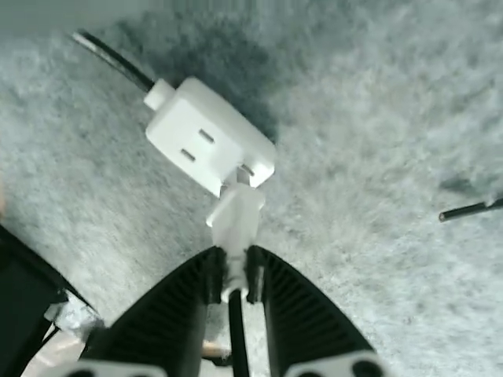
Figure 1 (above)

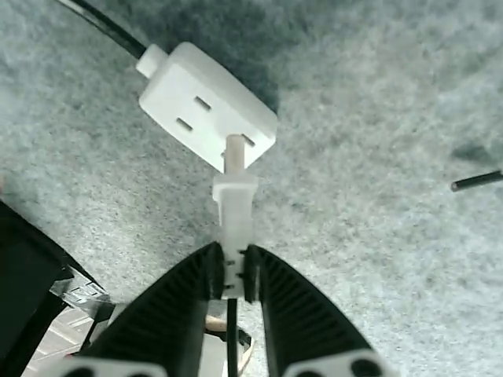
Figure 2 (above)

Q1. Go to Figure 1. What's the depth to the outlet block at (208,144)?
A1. 5.5 inches

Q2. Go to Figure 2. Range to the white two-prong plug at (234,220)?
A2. 4.9 inches

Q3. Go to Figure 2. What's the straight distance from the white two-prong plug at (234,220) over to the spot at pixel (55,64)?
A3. 3.9 inches

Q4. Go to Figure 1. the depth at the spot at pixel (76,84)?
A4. 5.8 inches

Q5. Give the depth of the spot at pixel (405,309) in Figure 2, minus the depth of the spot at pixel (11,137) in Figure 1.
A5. 2.3 inches

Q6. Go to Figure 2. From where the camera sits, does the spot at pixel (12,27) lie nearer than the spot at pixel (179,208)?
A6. Yes

